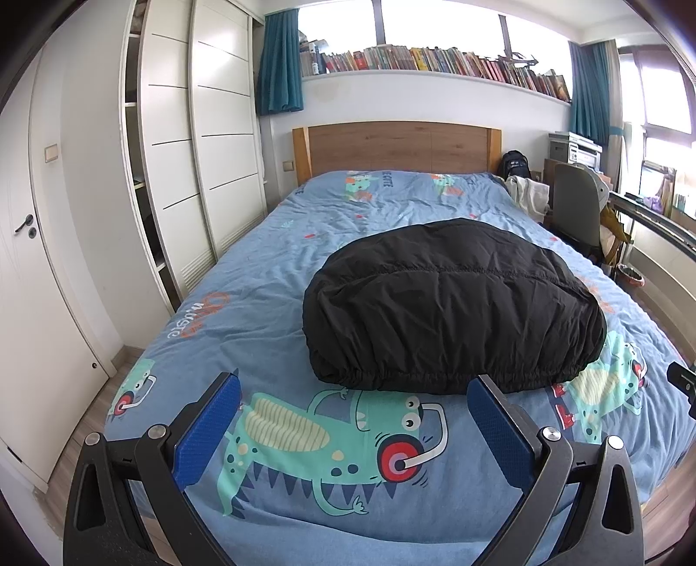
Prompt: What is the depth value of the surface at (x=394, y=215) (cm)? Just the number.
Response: 112.7

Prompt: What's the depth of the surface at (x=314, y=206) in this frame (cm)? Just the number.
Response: 136.5

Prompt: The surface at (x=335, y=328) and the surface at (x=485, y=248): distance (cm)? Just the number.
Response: 27.3

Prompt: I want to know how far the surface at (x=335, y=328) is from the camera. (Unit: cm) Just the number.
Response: 37.0

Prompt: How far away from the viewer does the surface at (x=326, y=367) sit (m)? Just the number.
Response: 0.380

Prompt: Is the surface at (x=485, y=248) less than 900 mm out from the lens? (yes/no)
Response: Yes.

